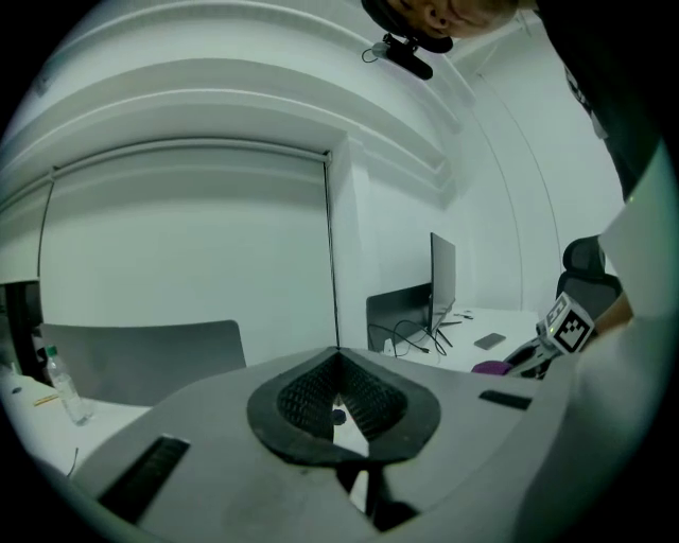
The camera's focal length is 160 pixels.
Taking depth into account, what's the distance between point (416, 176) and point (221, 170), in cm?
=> Just about 119.1 cm.
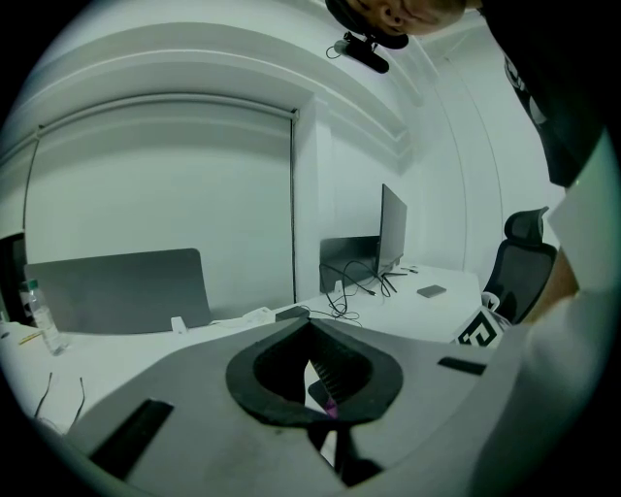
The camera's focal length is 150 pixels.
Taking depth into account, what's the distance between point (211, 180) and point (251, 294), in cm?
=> Just about 59.3 cm.
